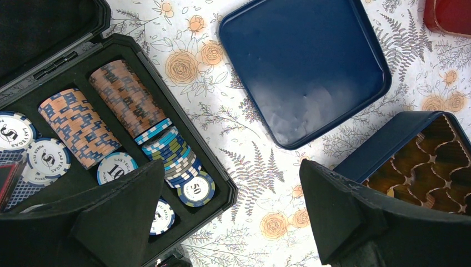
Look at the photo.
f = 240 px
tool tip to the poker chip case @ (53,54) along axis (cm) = 12
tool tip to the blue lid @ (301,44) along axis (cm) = 21
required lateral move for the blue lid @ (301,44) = right
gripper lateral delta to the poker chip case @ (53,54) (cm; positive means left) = 17
